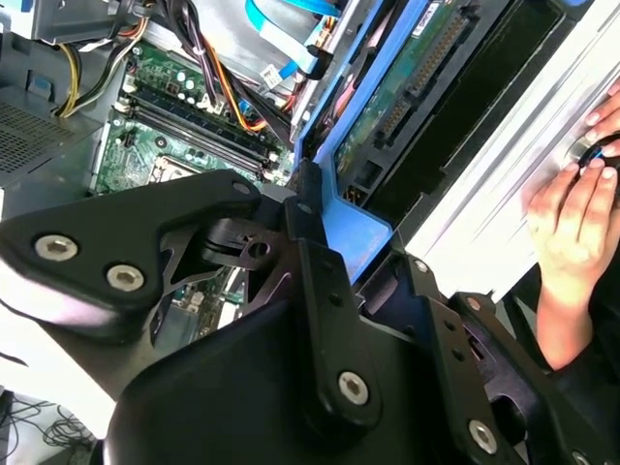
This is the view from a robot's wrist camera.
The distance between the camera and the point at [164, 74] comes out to 34.9 centimetres.
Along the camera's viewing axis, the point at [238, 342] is 7.0 centimetres out.
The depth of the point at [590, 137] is 38.6 centimetres.
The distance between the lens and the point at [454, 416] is 6.9 centimetres.
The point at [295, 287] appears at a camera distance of 8.5 centimetres.
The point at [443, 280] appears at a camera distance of 49.9 centimetres.
